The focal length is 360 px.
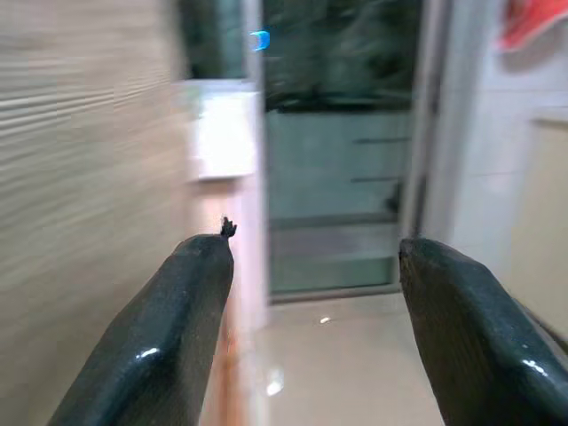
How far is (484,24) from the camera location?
1.007 metres

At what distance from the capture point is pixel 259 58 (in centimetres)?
100.8

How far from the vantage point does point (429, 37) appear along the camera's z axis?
1084 mm

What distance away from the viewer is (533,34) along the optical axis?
0.945 meters

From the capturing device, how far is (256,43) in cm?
99.6

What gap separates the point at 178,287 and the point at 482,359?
0.178 ft

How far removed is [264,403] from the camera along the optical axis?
980 mm

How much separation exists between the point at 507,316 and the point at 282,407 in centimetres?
103.6

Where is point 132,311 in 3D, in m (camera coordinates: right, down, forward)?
(-0.026, 0.017, 0.061)

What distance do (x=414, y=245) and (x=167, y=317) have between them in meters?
0.062

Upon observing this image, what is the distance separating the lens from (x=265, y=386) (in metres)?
1.020

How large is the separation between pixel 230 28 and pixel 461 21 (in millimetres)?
669

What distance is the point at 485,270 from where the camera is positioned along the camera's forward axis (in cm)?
7.5

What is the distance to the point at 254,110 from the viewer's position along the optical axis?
101.2 centimetres

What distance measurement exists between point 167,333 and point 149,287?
0.012 meters

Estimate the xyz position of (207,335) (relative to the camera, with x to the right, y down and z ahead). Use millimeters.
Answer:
(-15, 24, 72)

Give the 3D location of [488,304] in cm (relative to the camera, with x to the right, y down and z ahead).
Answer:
(3.5, 1.6, 6.2)
